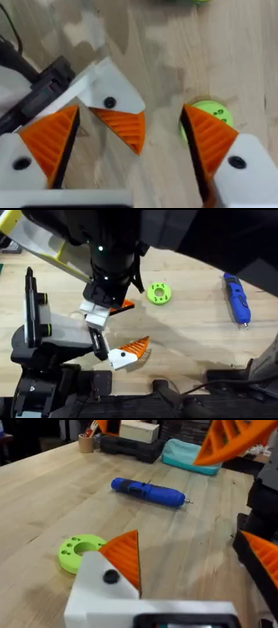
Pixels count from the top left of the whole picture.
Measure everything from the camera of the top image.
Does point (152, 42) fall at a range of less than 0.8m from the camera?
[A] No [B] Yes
B
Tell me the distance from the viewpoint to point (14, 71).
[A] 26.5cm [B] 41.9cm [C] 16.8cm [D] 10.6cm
C
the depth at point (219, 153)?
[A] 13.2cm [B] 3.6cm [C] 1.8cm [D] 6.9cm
A
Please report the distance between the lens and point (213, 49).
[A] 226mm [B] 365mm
B
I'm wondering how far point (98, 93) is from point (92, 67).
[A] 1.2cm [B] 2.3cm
B
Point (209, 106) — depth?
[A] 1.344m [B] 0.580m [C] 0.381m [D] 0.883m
C
